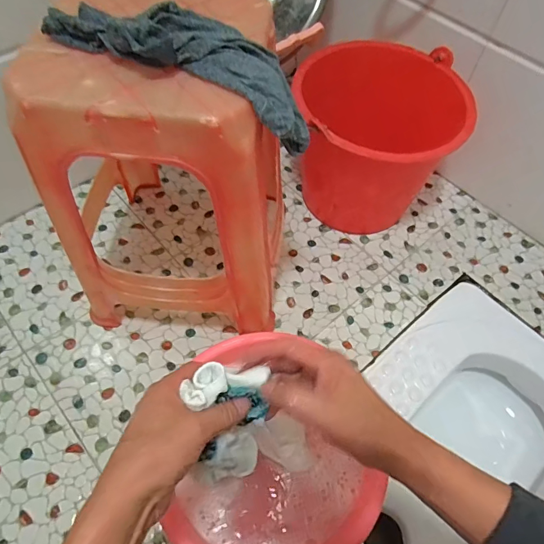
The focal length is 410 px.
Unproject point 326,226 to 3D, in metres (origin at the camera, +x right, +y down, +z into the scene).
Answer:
(0.114, -0.095, 0.862)

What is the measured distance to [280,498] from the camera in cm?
54.9

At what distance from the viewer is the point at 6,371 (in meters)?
0.682

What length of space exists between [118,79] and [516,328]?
763 mm

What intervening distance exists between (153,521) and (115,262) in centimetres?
59.3

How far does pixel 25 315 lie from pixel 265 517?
1.748ft

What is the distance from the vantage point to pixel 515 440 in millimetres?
775

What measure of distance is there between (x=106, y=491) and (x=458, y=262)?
30.00 inches

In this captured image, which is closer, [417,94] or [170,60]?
[170,60]

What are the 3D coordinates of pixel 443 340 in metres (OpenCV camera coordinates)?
(0.309, 0.123, 0.741)

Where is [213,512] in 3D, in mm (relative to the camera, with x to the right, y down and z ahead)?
(-76, 313, 535)

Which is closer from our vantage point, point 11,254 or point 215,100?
point 215,100

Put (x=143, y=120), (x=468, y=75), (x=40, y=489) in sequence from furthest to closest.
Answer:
1. (x=468, y=75)
2. (x=40, y=489)
3. (x=143, y=120)

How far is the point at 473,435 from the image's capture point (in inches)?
32.21

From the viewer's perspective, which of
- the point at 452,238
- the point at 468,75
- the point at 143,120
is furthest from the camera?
the point at 452,238

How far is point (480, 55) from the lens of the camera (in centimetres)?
73.1

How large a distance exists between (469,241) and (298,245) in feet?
1.181

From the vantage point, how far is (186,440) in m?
0.305

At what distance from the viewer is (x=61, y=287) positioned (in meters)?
0.767

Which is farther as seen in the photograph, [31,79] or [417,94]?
[417,94]

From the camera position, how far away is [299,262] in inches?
32.23

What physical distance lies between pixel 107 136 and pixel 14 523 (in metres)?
0.546

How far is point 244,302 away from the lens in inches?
25.26
